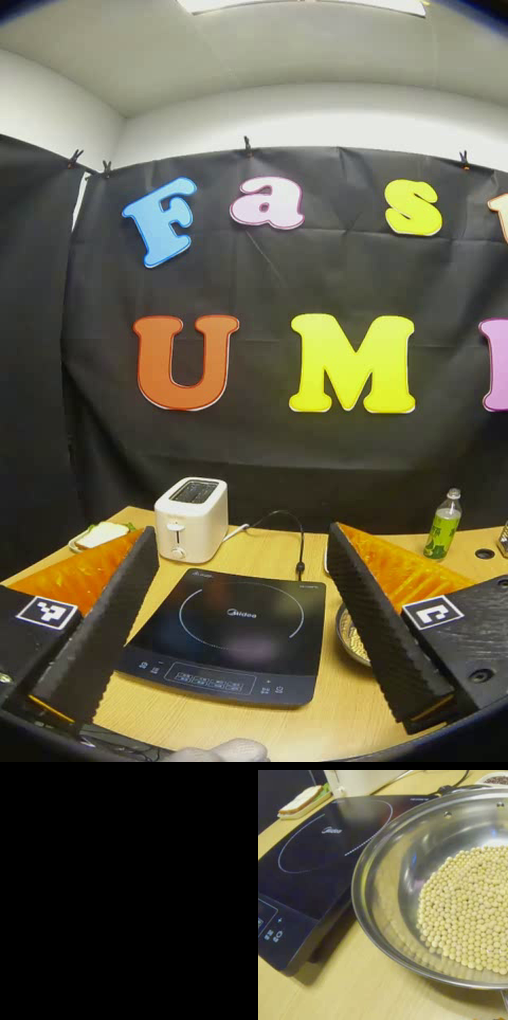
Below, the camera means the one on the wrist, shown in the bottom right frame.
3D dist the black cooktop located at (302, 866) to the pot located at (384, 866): 0.144 m.
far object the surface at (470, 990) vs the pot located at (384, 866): The pot located at (384, 866).
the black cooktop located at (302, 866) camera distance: 0.364 m.
